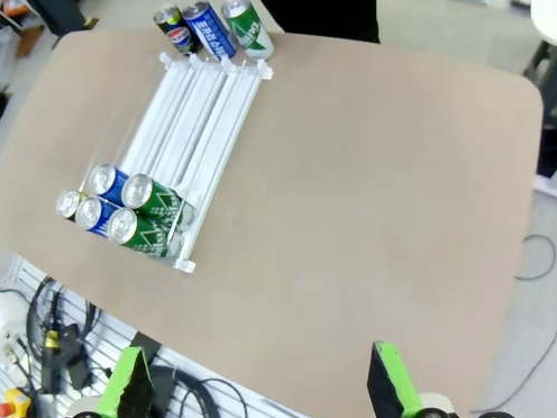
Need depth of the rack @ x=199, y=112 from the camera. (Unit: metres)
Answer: Looks like 0.722 m.
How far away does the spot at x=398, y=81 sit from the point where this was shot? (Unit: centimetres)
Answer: The depth is 62.6 cm.
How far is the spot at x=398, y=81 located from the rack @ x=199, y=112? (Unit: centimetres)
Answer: About 35.3 cm, straight-line.
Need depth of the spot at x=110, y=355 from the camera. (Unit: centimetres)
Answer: About 80.6 cm.
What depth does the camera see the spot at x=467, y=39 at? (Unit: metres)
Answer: Around 1.574 m.
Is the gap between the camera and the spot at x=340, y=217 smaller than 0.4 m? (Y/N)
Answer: N
